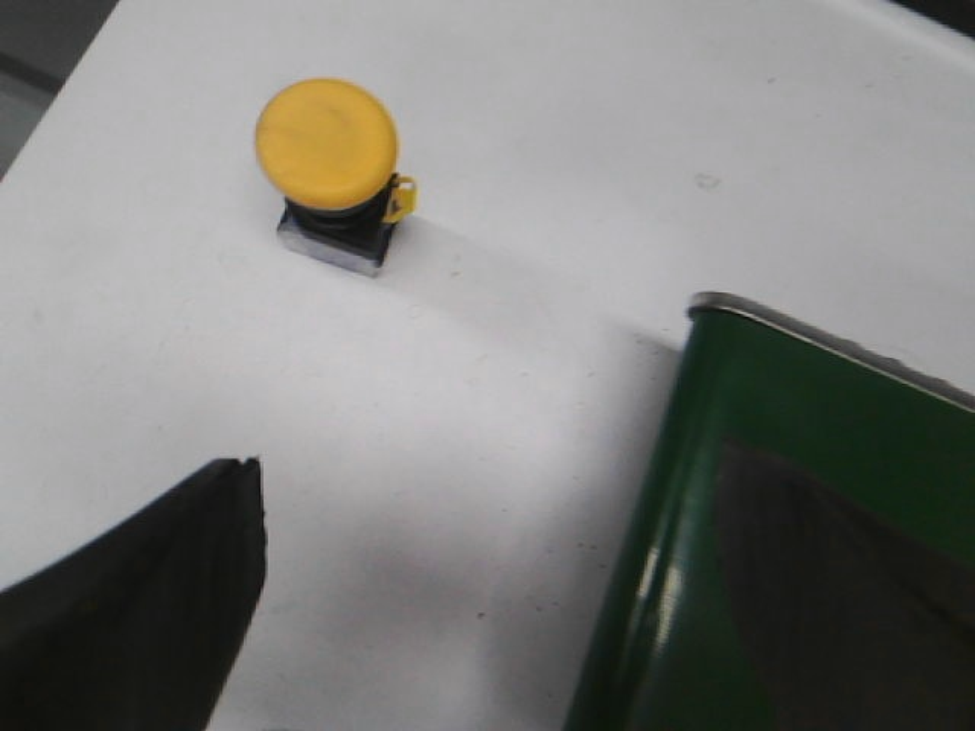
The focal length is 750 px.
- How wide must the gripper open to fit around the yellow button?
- 3.7 centimetres
